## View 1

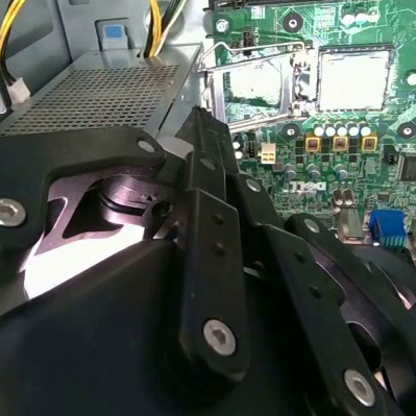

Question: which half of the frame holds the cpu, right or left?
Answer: right

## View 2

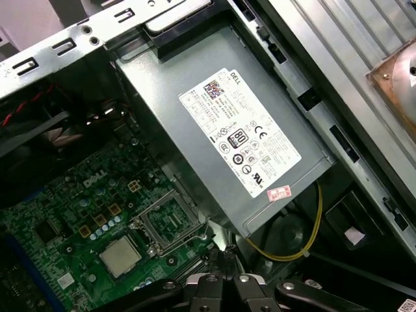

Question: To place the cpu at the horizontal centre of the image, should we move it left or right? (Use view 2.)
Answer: right

